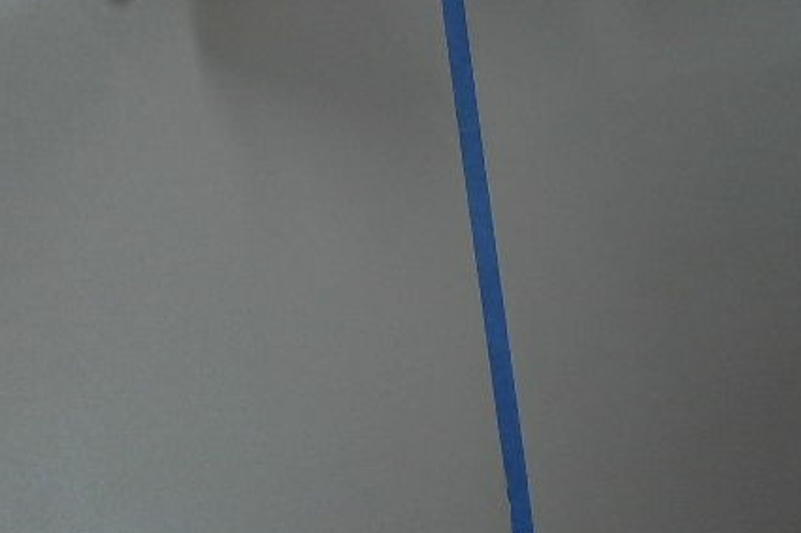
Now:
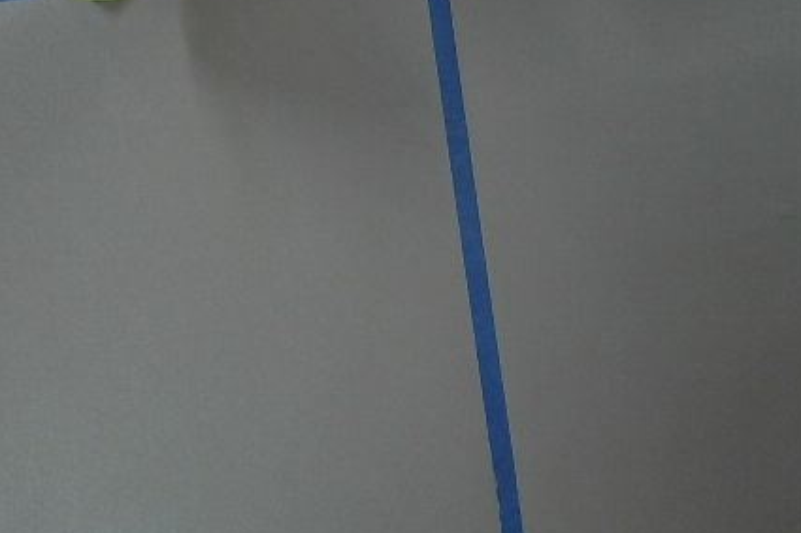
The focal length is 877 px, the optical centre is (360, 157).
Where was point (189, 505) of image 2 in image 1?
[196, 504]
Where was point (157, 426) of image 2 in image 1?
[164, 424]
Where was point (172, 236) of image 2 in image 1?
[179, 232]
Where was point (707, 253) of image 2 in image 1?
[722, 252]
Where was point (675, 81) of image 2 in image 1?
[691, 78]
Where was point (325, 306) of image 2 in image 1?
[334, 303]
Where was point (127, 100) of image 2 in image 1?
[134, 94]
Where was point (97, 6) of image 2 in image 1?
out of view
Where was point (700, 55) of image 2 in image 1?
[716, 51]
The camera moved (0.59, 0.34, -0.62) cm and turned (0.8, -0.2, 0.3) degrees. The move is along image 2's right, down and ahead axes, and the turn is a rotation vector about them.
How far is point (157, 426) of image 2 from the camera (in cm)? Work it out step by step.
Match in image 1: (164, 424)
Lens distortion: small
Corrected for the turn = (164, 424) rotated by (-0.8, 0.2, -0.3) degrees = (168, 438)
Shift in y = 438 − 426 = 12 px
Pixels from centre = 438 − 157 = 281 px
Depth = (focal length × move down − pixels from centre × move ahead) ÷ shift = (877 × 0.34 − 281 × (-0.62)) ÷ 12 = (298.18 − (-174.22)) ÷ 12 = 472.4 ÷ 12 = 39.4 cm
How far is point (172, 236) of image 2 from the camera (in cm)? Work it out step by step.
Match in image 1: (179, 232)
Lens distortion: small
Corrected for the turn = (179, 232) rotated by (-0.8, 0.2, -0.3) degrees = (182, 245)
Shift in x = 182 − 172 = 10 px
Pixels from centre = 182 − 360 = -178 px
Depth = (focal length × move right − pixels from centre × move ahead) ÷ shift = (877 × 0.59 − (-178) × (-0.62)) ÷ 10 = (517.43 − 110.36) ÷ 10 = 407.07 ÷ 10 = 40.7 cm
